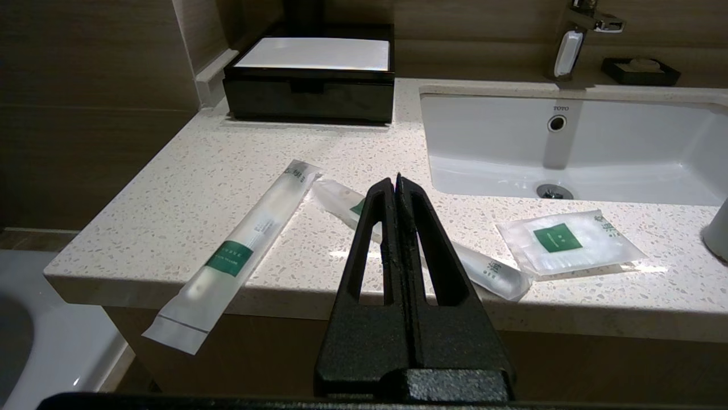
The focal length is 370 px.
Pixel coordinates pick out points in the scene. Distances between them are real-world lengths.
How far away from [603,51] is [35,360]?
99.8 cm

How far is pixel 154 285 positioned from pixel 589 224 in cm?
35.5

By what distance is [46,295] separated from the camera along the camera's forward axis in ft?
1.830

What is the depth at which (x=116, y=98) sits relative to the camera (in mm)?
520

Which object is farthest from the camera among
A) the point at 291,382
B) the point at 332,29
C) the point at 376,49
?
the point at 332,29

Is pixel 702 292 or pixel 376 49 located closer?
pixel 702 292

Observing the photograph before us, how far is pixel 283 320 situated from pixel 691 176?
706 mm

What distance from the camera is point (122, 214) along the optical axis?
34.3 cm

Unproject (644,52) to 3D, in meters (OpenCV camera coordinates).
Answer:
(0.496, -0.278, 0.652)

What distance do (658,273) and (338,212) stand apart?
0.868 feet

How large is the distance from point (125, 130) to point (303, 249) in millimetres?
421

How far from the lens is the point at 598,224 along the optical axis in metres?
0.306

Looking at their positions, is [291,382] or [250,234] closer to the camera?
[250,234]

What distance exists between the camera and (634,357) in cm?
30.8

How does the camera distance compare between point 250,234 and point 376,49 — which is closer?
point 250,234

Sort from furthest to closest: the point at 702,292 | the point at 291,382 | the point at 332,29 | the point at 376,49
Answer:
the point at 332,29, the point at 376,49, the point at 291,382, the point at 702,292

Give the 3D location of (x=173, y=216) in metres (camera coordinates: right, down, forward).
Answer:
(-0.177, 0.006, 0.342)

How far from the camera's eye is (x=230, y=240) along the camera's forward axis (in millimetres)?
298

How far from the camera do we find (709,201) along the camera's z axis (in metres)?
0.567

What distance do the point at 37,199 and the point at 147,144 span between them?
0.281 m

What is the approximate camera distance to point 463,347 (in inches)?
2.81

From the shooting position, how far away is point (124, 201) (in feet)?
1.177

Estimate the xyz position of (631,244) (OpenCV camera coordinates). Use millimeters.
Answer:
(210, 27, 291)
